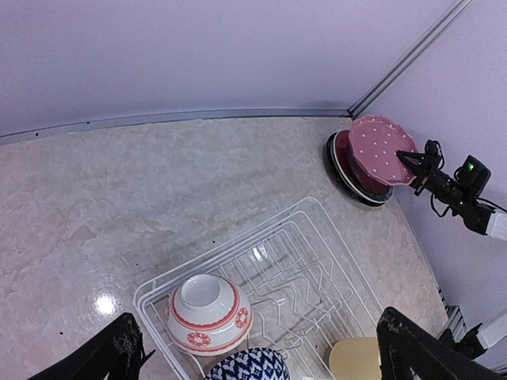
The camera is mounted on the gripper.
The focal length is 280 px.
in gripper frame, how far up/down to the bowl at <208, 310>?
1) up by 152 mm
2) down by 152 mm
2)

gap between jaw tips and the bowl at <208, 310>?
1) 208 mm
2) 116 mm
1)

